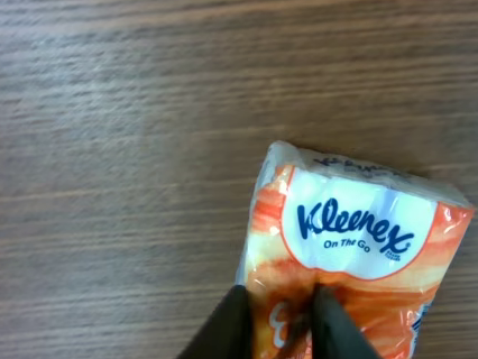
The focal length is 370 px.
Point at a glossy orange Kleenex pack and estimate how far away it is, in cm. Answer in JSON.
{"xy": [357, 224], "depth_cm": 8.4}
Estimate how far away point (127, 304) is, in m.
0.12
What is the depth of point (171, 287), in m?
0.12
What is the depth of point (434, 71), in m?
0.10
